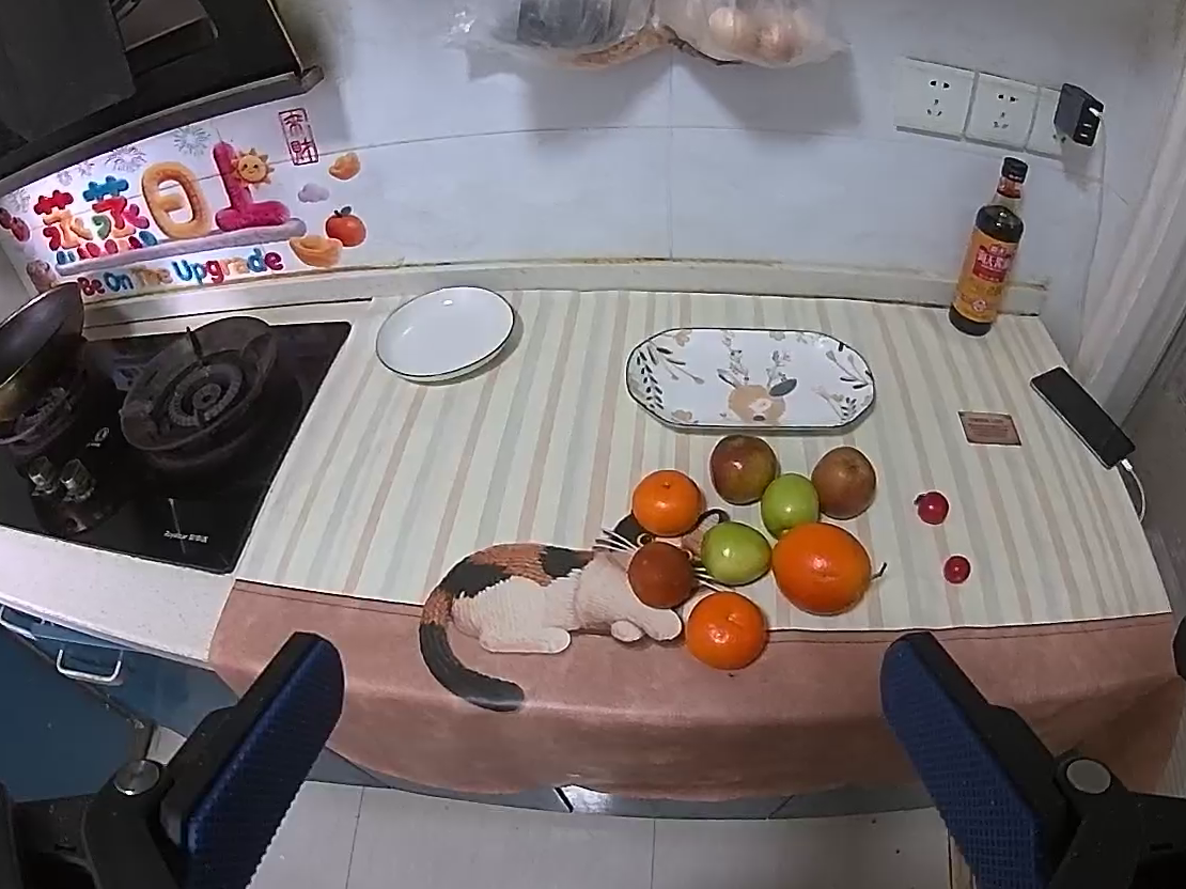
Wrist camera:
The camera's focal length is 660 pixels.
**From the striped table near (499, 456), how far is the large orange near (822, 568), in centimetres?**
Around 35.0 cm.

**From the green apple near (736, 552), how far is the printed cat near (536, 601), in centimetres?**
Around 18.1 cm.

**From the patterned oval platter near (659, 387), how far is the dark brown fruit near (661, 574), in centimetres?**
Around 26.0 cm.

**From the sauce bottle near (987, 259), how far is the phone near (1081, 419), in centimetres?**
Around 23.3 cm.

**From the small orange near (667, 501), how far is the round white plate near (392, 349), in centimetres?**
Around 42.4 cm.

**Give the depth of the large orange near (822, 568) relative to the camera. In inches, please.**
Around 20.0 in.

